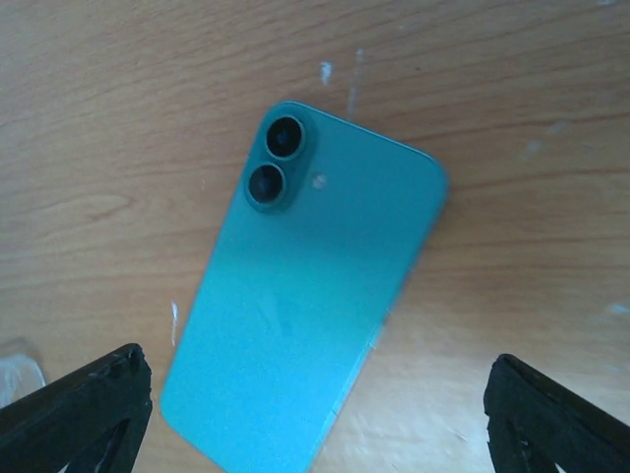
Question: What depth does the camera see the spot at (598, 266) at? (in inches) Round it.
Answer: ~4 in

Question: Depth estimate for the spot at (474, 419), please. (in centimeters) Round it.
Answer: ~13 cm

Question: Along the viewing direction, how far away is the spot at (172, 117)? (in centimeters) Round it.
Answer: ~16 cm

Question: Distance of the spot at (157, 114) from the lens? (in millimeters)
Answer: ~168 mm

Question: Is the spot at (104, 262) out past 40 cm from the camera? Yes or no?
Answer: no

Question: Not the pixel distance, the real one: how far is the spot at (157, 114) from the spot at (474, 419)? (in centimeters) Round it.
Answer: ~17 cm

